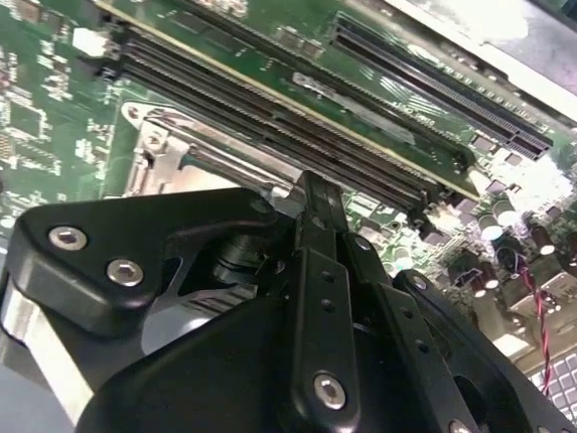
Operator: The spot at [373, 117] nearer to the lens than the spot at [559, 56]?
[a] Yes
[b] No
Robot: [b] No
Operator: The spot at [381, 129] nearer to the lens than the spot at [62, 331]?
[a] Yes
[b] No
Robot: [b] No
Operator: How far from the camera would you say the spot at [312, 378] is?
[a] 0.292 m
[b] 0.107 m
[c] 0.065 m
[d] 0.177 m
Robot: [c] 0.065 m
Operator: How much is the distance from the spot at [373, 117] to the spot at [62, 331]?
[a] 0.054 m
[b] 0.237 m
[c] 0.026 m
[d] 0.113 m
Robot: [d] 0.113 m
Operator: Determine the distance from the spot at [510, 44] to the spot at [312, 378].
[a] 0.510 m
[b] 0.067 m
[c] 0.260 m
[d] 0.132 m
Robot: [b] 0.067 m
Operator: what depth is the spot at [60, 350] at
[a] 0.288 m
[b] 0.066 m
[c] 0.032 m
[d] 0.138 m
Robot: [b] 0.066 m
Operator: The spot at [510, 44] closer than 0.1 m to the lens?
[a] No
[b] Yes
Robot: [b] Yes
Operator: How far is it from the spot at [381, 129] over to the spot at [559, 56]?
[a] 0.109 m
[b] 0.067 m
Robot: [b] 0.067 m
